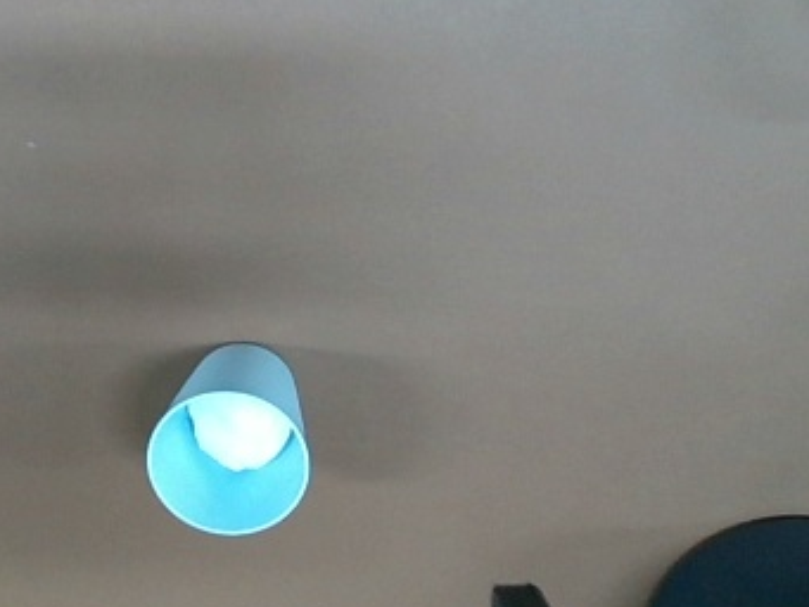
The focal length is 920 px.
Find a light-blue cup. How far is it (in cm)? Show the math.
Pixel: (262, 496)
Endpoints: (210, 354), (240, 534)
Size in pixels = √((240 − 210)² + (534 − 354)²) = 182 px
Real size ≈ 9.2 cm
Depth = focal length × real size ÷ size in pixels = 920 × 9.2 ÷ 182 = 46.5 cm
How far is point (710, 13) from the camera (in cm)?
43.1
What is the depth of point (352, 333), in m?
0.495
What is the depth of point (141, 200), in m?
0.478
